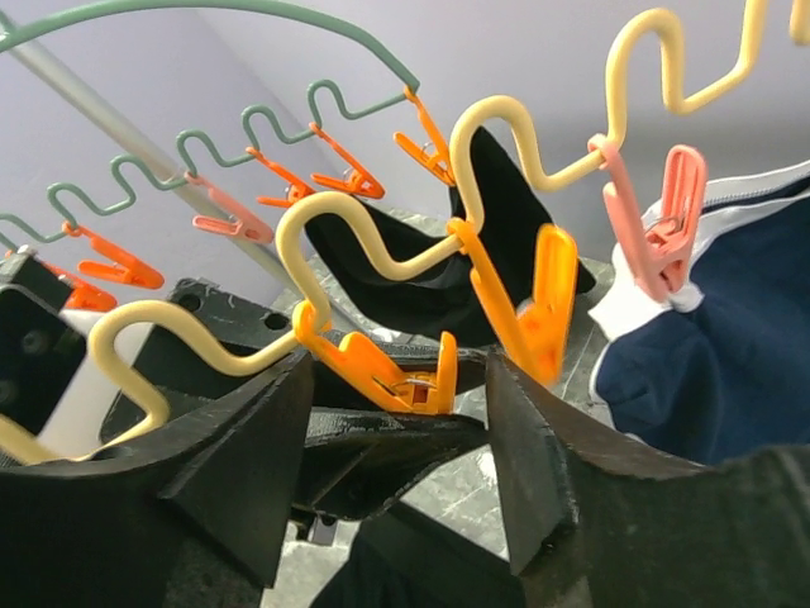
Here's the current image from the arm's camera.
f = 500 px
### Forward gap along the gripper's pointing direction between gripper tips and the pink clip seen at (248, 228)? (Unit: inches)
Approx. 8.0 inches.

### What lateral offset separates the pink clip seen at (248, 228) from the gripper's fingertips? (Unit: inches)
4.9 inches to the left.

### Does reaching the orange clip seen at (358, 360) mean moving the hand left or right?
Left.

